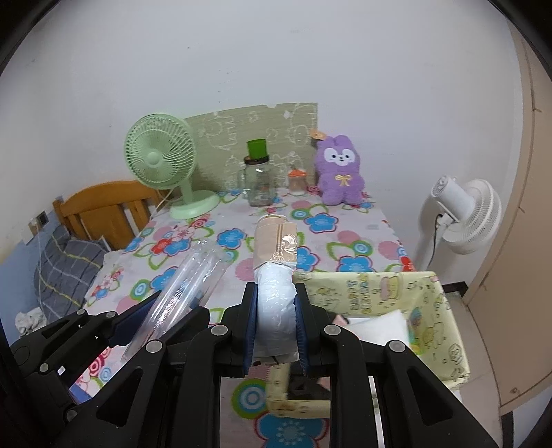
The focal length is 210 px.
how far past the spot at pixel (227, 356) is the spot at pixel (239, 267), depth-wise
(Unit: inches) 13.4 inches
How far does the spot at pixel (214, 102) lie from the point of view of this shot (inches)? 22.0 inches
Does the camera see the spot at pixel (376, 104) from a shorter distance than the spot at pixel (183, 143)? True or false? False
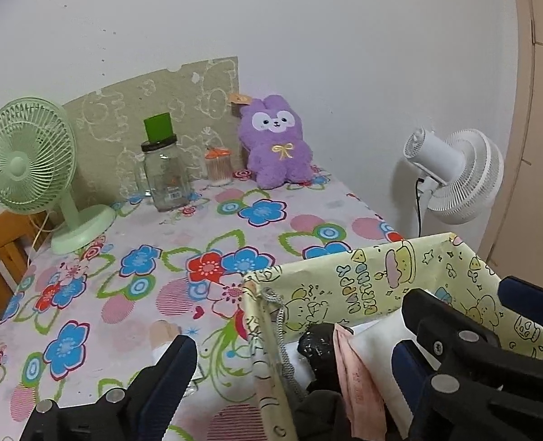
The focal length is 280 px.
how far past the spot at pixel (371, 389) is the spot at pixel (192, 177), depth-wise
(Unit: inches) 20.1 inches
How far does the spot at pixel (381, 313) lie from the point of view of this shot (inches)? 9.3 inches
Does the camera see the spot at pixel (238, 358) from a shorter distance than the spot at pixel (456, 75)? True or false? True
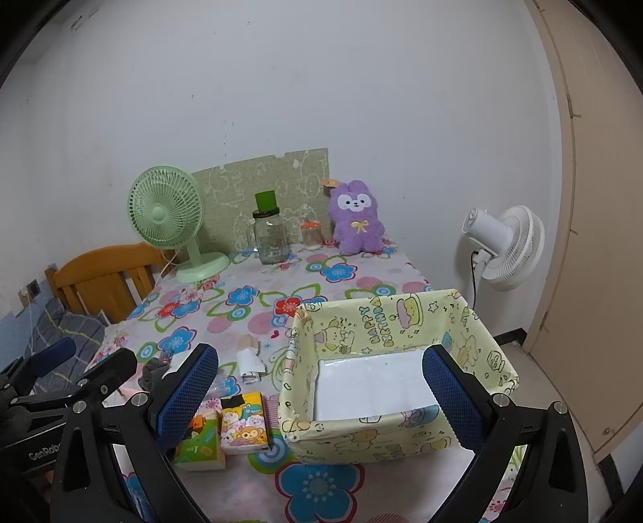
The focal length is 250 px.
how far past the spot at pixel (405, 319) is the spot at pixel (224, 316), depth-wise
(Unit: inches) 6.9 inches
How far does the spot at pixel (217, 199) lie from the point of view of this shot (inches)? 27.6 inches
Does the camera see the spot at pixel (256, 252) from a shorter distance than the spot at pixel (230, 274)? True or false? False
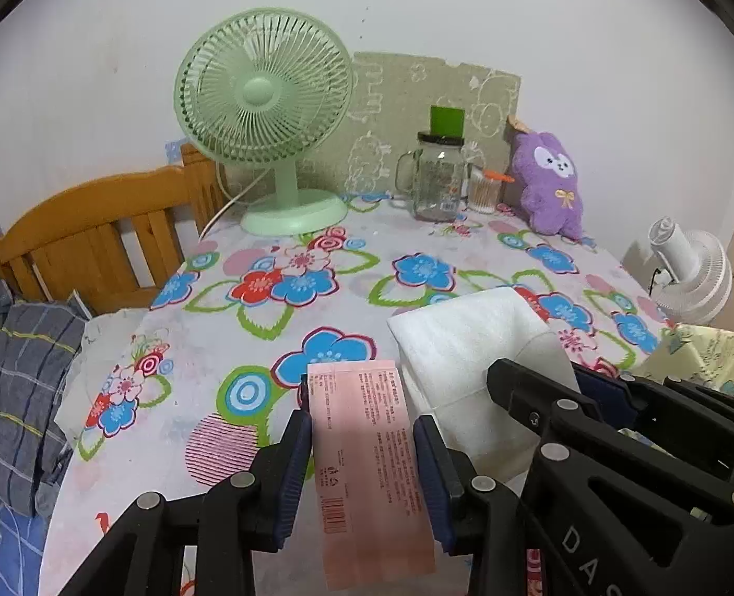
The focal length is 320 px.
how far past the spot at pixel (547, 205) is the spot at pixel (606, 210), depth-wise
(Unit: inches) 5.6 inches
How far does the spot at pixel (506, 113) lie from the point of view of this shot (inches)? 20.2 inches
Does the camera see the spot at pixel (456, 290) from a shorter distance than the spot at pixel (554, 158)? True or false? True
